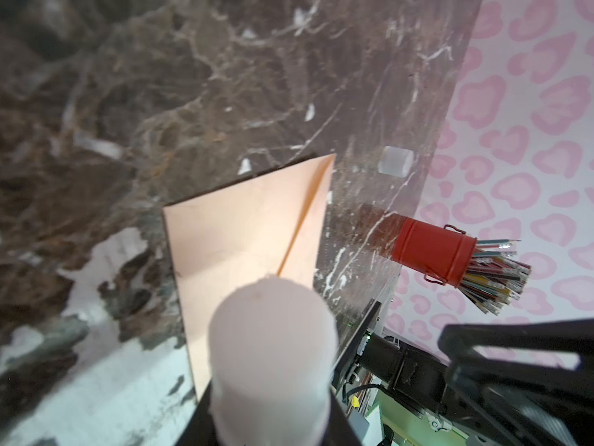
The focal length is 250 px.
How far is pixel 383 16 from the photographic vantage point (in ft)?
0.564

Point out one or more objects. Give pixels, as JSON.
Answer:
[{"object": "white glue stick", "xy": [271, 348]}]

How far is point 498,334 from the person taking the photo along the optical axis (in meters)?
0.139

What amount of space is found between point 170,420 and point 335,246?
0.168m

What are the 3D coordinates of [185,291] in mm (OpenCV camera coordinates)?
(-46, 26, 98)

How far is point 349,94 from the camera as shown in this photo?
165 millimetres

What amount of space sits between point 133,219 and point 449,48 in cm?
44.3

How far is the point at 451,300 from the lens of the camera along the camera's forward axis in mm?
710

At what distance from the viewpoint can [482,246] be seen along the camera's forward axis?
47.3 cm

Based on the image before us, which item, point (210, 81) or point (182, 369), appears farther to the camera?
point (182, 369)

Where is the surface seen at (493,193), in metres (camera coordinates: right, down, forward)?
(0.418, -0.060, 0.595)

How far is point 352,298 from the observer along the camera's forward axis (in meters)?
0.363

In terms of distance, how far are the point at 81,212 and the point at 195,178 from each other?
0.036 metres

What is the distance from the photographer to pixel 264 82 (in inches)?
3.97

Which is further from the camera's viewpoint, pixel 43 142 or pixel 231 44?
pixel 231 44

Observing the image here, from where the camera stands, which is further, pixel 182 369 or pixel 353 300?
pixel 353 300

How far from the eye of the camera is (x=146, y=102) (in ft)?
0.216

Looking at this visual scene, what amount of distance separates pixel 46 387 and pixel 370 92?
0.735 ft
